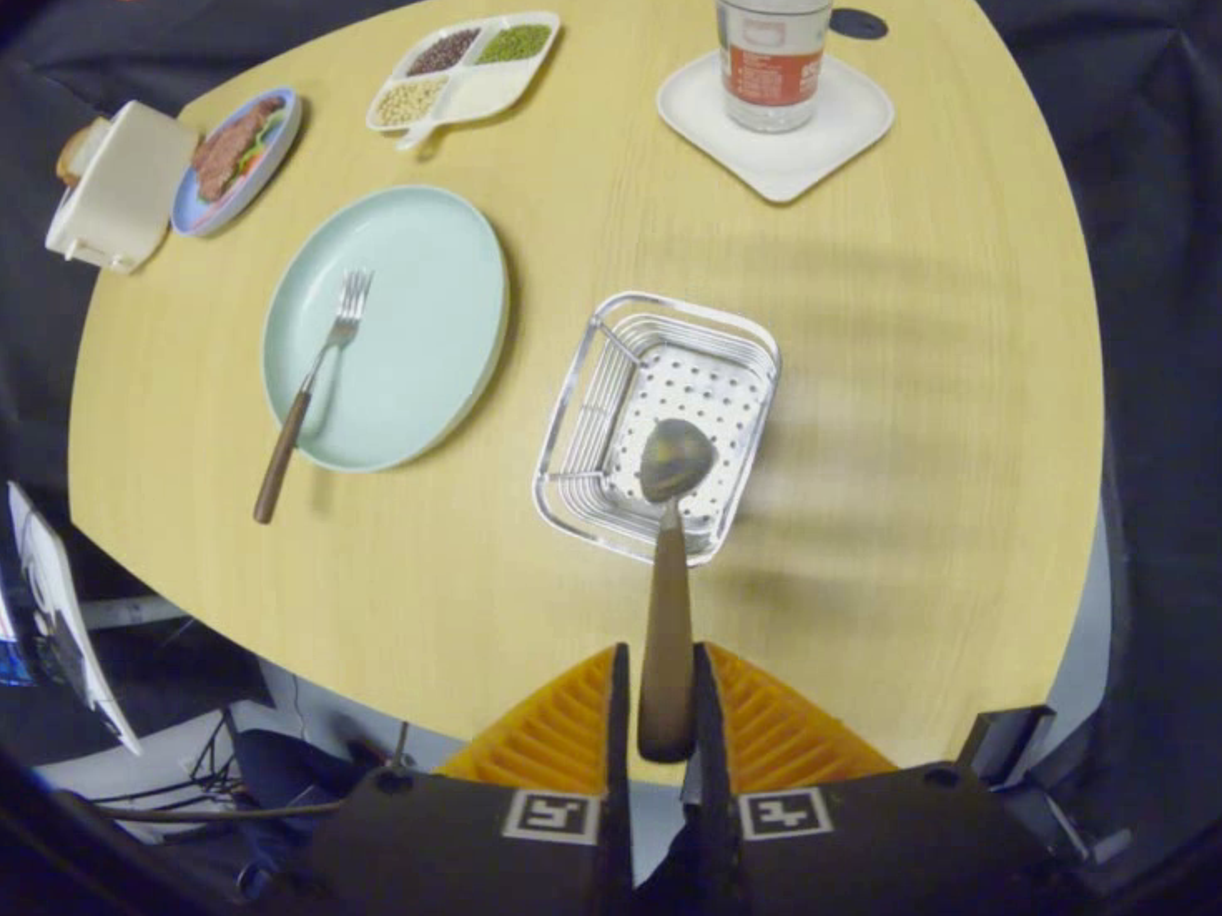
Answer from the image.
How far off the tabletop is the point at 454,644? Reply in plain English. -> Measured up from the tabletop, the point at 454,644 is at 0.0 centimetres.
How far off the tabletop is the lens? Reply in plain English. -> The lens's height over the tabletop is 27.9 centimetres.
